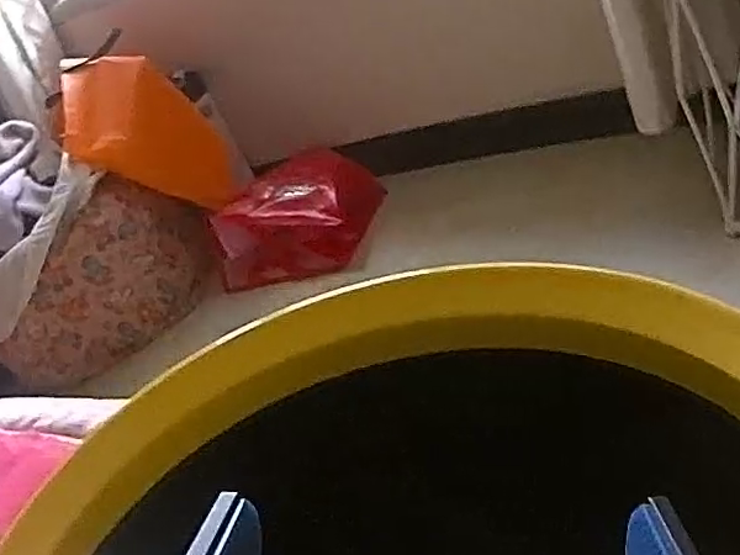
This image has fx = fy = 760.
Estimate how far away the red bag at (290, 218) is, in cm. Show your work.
Real size ≈ 36.0 cm
Endpoints: (213, 237), (384, 196)
Size in pixels = √((384 − 213)² + (237 − 196)²) = 176 px
Depth = focal length × real size ÷ size in pixels = 760 × 36.0 ÷ 176 = 155.5 cm
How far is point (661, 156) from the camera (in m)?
1.28
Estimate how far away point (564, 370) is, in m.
0.23
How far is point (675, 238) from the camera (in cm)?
109.5
